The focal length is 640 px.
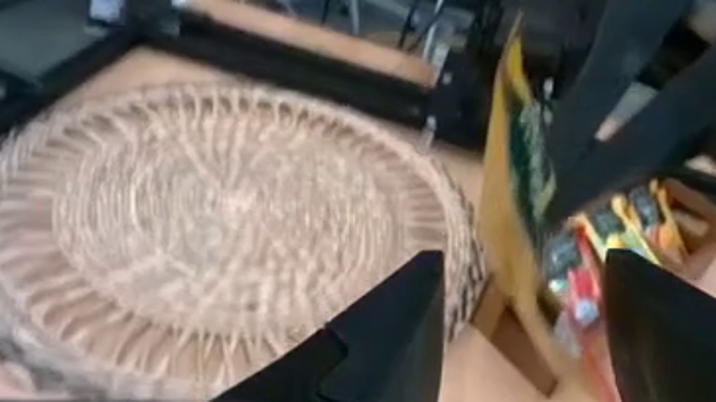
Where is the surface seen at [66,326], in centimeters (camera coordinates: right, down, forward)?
(-16.5, 7.1, 39.6)

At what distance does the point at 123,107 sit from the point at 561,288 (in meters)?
0.398

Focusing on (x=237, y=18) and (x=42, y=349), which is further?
(x=237, y=18)

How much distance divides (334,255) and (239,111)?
0.662 feet

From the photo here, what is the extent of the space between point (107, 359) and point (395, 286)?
13.20 inches

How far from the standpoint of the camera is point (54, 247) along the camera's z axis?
440 mm

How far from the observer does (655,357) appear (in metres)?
0.078

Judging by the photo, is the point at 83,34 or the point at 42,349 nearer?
the point at 42,349

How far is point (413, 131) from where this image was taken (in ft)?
2.135

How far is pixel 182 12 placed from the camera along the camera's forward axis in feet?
2.388

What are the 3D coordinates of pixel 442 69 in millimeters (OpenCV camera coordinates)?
(100, -152, 727)

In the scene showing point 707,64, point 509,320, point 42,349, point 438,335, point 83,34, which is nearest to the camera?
point 438,335

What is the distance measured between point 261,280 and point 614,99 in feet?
1.107

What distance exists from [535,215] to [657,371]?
0.073 metres

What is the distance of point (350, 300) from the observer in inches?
17.80

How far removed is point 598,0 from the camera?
163 millimetres

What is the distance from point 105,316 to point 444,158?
33.7 centimetres

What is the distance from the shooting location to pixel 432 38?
81.7 cm

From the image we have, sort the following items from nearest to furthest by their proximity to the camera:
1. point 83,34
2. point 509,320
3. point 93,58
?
point 509,320, point 93,58, point 83,34

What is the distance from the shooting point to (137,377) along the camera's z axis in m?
0.377

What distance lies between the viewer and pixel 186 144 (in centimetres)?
55.6

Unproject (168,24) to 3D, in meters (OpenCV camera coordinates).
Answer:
(-0.196, -0.187, 0.697)

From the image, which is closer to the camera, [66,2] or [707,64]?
[707,64]
